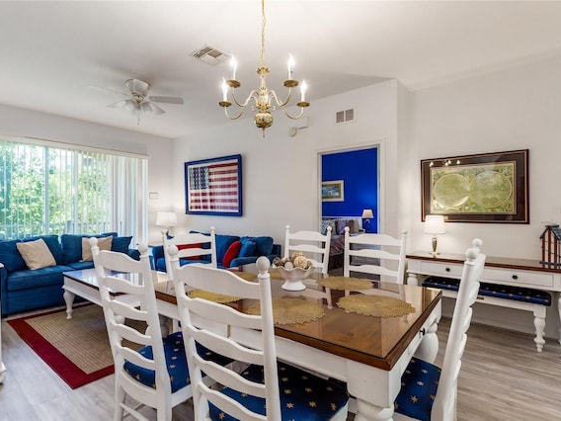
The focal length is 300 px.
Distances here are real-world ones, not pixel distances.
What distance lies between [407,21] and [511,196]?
77.9 inches

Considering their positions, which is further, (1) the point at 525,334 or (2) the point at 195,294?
(1) the point at 525,334

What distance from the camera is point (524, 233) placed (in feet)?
9.83

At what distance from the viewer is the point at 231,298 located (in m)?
1.56

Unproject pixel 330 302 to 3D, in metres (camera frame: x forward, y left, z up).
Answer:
(1.54, -0.25, -0.47)

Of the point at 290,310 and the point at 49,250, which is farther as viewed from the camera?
the point at 49,250

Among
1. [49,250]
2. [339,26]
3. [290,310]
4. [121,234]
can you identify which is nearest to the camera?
[290,310]

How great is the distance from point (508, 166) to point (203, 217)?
4397mm

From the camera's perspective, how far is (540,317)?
8.57 feet

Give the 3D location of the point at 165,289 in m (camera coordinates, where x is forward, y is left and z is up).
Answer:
(1.72, 0.66, -0.45)

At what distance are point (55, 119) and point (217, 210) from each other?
277 centimetres

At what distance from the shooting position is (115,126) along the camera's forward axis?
5.14 metres

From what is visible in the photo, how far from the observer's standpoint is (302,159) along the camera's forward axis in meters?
4.09

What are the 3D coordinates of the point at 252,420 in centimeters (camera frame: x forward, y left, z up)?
(101, 10, -70)

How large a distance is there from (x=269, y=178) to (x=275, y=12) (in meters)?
2.50

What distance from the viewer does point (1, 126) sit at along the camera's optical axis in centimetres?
396

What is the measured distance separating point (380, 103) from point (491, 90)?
1.05 meters

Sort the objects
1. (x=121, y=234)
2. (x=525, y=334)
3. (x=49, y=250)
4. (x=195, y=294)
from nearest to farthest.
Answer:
(x=195, y=294) < (x=525, y=334) < (x=49, y=250) < (x=121, y=234)

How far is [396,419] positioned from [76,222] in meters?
5.19

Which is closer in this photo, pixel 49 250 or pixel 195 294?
pixel 195 294

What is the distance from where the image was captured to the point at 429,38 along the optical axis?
2561mm

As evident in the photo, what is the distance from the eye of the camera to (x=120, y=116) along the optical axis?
4.54m

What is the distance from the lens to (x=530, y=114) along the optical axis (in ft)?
9.71
